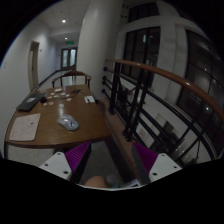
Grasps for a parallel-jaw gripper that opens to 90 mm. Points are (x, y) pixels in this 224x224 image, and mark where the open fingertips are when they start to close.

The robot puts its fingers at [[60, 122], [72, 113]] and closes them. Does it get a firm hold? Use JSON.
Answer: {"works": false, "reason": "finger_hits_object"}

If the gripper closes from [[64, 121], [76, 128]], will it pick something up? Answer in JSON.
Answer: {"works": false, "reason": "too_narrow"}

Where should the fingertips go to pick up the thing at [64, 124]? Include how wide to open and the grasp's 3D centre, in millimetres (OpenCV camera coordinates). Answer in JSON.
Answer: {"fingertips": [[62, 128], [77, 121]], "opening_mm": 86, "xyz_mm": [-197, 60, 373]}

